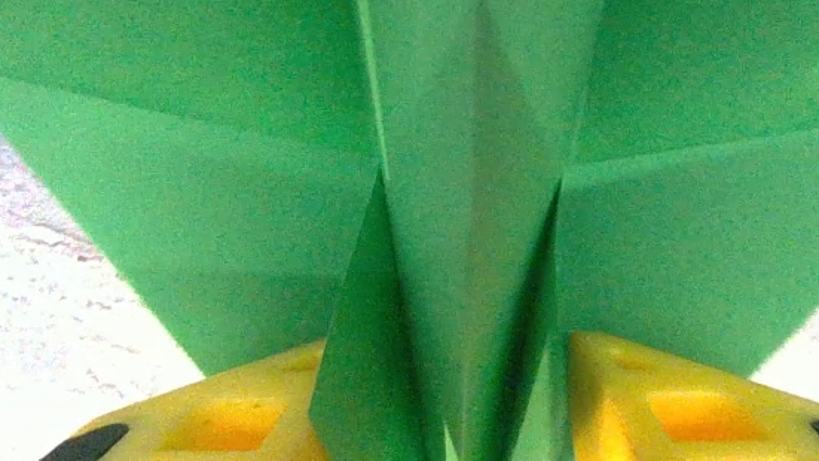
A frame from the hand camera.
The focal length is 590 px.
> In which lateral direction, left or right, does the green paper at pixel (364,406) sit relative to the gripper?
left
